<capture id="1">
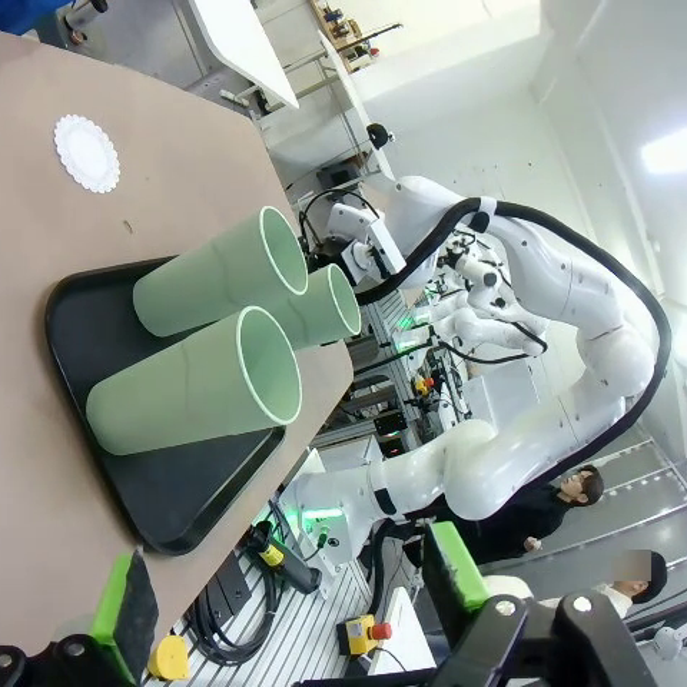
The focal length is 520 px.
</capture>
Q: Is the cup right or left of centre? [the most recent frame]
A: left
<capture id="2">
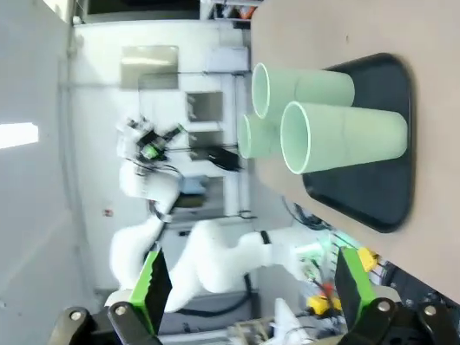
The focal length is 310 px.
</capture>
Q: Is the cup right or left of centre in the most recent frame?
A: right
